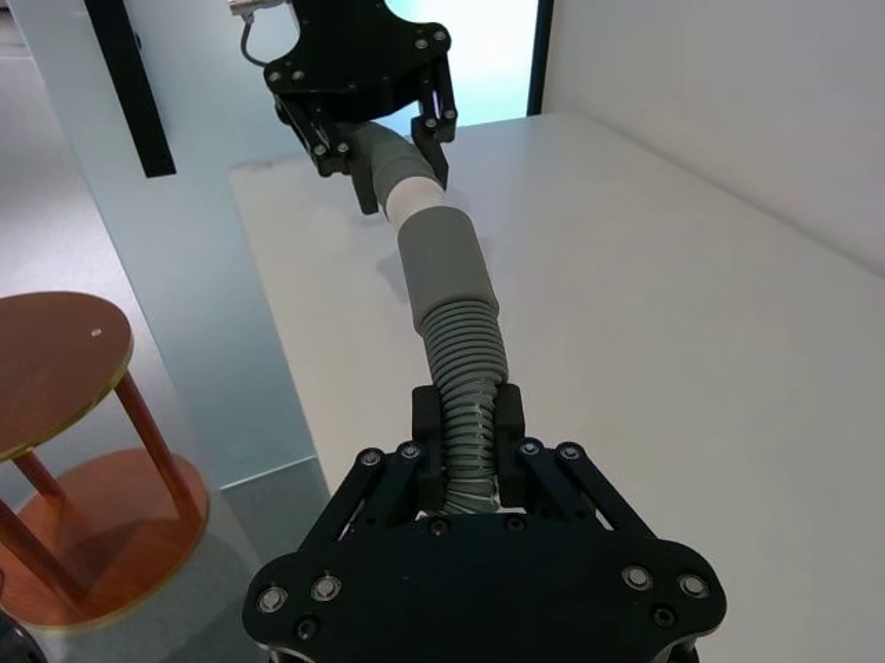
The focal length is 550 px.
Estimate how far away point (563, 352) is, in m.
0.420
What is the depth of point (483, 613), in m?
0.103
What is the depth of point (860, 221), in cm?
52.7
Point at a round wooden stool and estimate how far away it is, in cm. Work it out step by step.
Location: (105, 531)
Edges: (104, 301), (104, 616)
Apparent size = 616 − 301 = 315 px
Actual size ≈ 62.9 cm
Depth = focal length × actual size ÷ apparent size = 550 × 62.9 ÷ 315 = 109.8 cm
